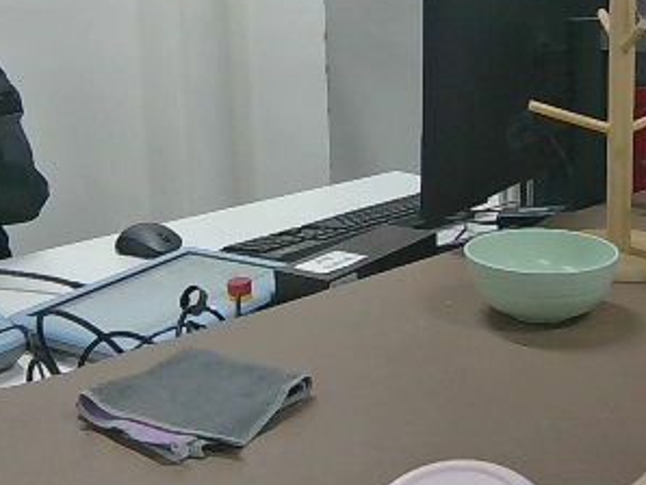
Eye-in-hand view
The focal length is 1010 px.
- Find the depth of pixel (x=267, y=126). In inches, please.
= 109
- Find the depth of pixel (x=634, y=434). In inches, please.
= 26
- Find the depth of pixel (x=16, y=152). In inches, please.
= 57
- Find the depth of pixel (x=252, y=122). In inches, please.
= 111
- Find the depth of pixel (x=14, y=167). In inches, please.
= 57
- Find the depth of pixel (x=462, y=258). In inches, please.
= 42
